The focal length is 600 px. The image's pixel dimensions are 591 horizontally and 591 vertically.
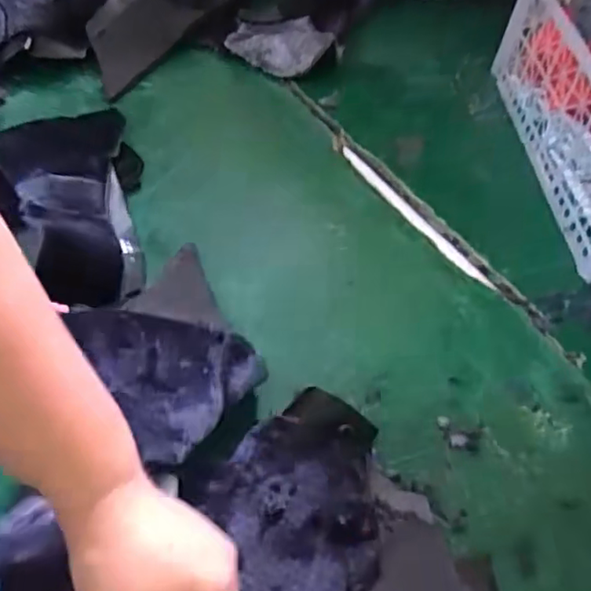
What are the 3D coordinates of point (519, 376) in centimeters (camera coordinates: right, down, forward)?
(23.1, 8.3, 64.0)

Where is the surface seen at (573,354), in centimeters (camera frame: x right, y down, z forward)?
(29.6, 6.2, 66.3)

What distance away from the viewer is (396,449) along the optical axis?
1.914 ft

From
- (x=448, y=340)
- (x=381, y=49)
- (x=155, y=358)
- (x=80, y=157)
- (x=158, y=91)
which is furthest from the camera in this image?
(x=381, y=49)

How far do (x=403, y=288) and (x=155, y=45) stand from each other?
2.013 feet

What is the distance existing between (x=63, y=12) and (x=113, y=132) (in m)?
0.290

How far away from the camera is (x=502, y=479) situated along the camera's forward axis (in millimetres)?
567

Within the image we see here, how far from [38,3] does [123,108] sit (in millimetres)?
252

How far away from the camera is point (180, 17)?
97.8cm

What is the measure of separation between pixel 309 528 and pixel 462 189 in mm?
535

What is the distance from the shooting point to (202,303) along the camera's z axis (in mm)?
629

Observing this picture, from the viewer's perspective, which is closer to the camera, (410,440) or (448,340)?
(410,440)

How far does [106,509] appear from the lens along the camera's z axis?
0.276 metres

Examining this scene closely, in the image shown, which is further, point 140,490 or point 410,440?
point 410,440

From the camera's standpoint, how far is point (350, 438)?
541 millimetres

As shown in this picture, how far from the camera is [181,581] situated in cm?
27.4

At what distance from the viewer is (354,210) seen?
30.92 inches

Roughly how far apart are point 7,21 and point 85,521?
962mm

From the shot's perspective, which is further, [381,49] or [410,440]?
[381,49]

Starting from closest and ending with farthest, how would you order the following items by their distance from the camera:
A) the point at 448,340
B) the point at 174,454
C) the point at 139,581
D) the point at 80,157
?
the point at 139,581 < the point at 174,454 < the point at 448,340 < the point at 80,157

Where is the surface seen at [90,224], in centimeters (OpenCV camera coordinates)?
(-23.8, -8.3, 67.8)

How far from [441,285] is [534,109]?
1.131ft

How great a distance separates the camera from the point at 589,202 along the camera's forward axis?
0.741 meters
